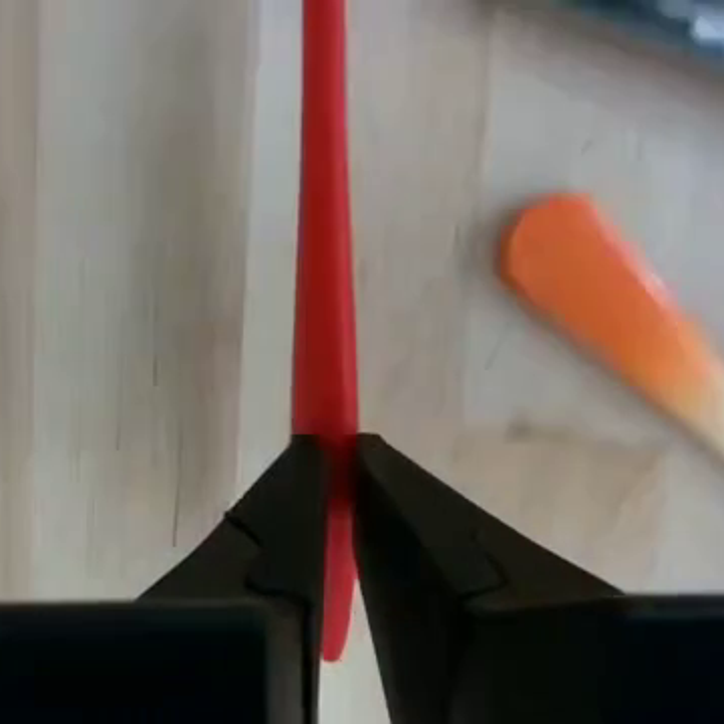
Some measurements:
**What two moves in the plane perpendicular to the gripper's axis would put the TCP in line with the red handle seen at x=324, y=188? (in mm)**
The gripper should go 3 mm to the left and 43 mm up.

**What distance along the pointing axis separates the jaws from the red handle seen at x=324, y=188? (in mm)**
31 mm along the approach axis.

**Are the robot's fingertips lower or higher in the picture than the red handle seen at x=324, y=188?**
The robot's fingertips are lower in the picture.

